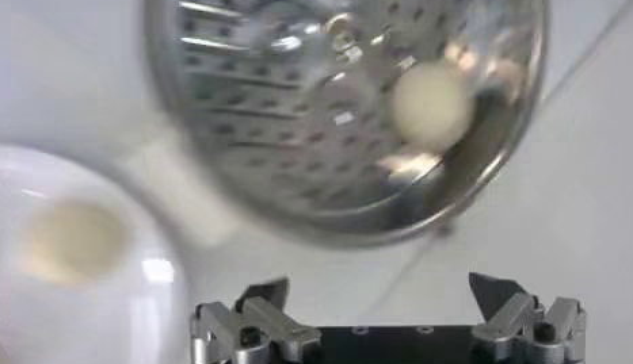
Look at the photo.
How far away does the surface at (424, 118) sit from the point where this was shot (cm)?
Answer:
It's about 36.4 cm away.
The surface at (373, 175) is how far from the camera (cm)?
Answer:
Looks like 38.3 cm.
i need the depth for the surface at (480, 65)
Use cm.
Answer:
The surface at (480, 65) sits about 38.7 cm away.
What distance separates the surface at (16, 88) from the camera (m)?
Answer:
Estimated at 0.419 m.
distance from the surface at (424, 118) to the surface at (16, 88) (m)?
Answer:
Looks like 0.358 m.
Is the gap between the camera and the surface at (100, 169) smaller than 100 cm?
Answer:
Yep.
